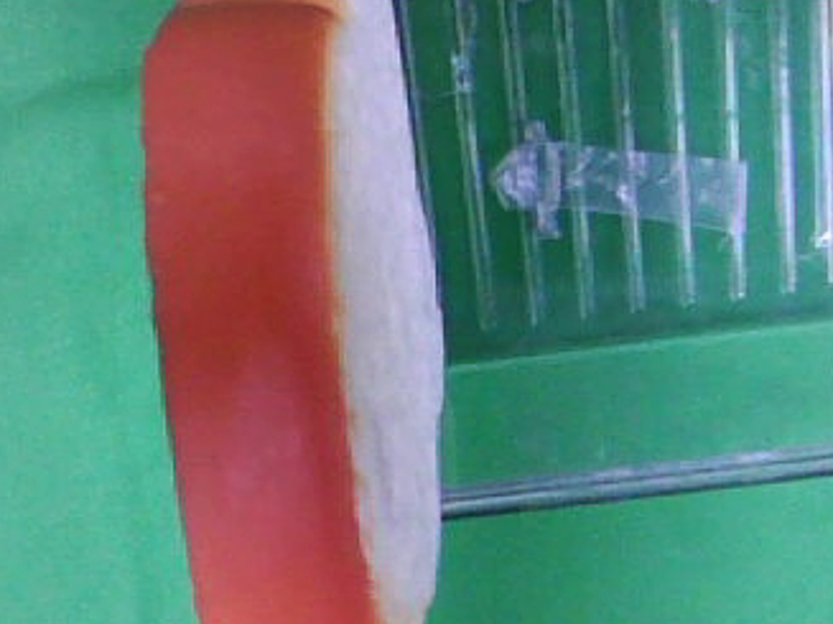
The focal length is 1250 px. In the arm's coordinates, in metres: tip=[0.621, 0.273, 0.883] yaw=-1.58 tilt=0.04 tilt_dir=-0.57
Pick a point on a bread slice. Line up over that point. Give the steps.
Bread slice: pixel (289, 253)
Spot straight below the gripper: (383, 429)
Gap right in the picture ≈ -0.010 m
Gap up in the picture ≈ 0.021 m
Picture right, in the arm's axes = (cos(yaw), sin(yaw)) = (cos(-1.58), sin(-1.58)) = (-0.009, -1.000)
Picture up, in the arm's axes = (-sin(yaw), cos(yaw)) = (1.000, -0.009)
Move = gap right × picture right + gap up × picture up = -0.010 × (-0.009, -1.000) + 0.021 × (1.000, -0.009) = (0.021, 0.010) m
Goal = tip + move = (0.621, 0.273) + (0.021, 0.010) = (0.642, 0.283) m
Distance to move = √(0.021² + 0.010²) = 0.023 m
Already lined up (within 0.02 m)? 0.023 ≥ 0.02, so no
